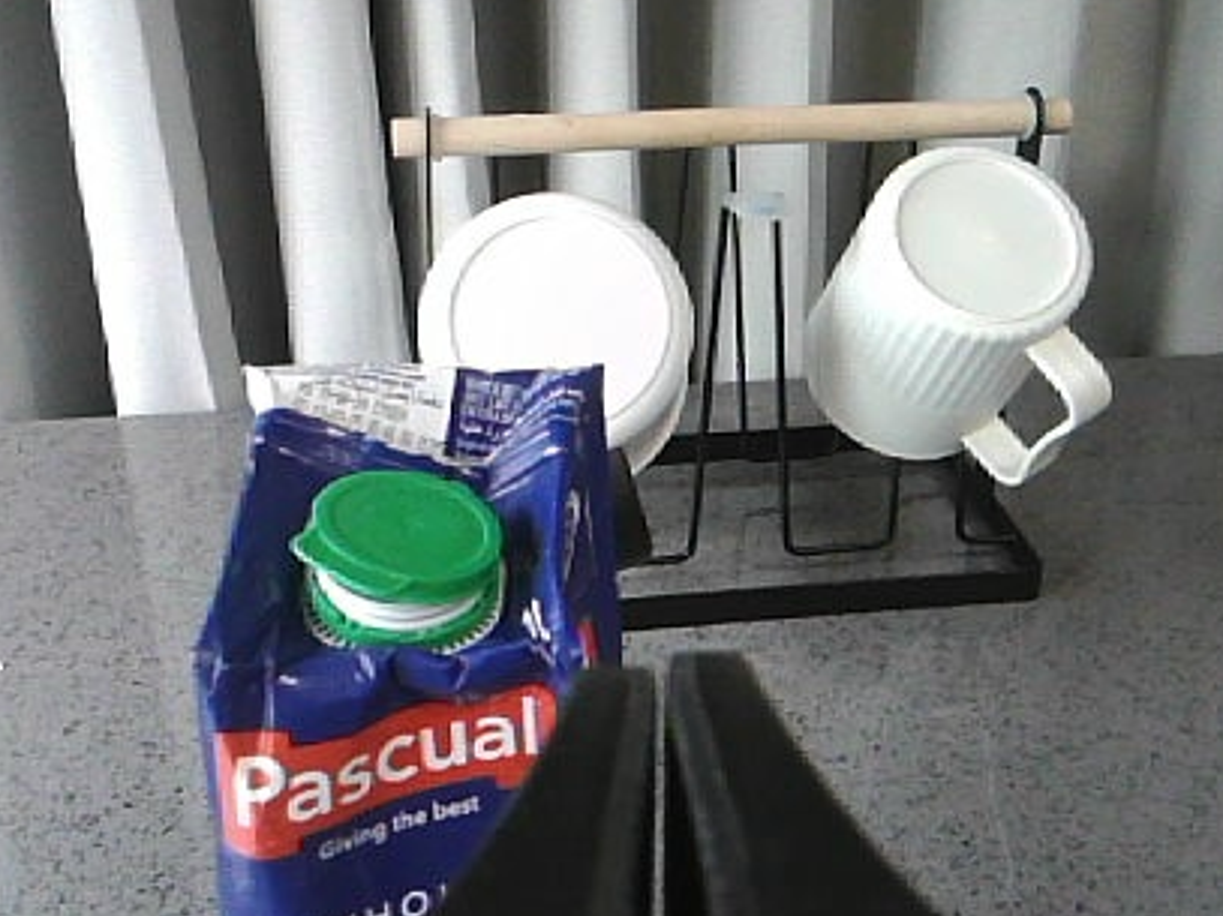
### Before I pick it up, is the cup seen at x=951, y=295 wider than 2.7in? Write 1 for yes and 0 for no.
1

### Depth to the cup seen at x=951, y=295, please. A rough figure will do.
19in

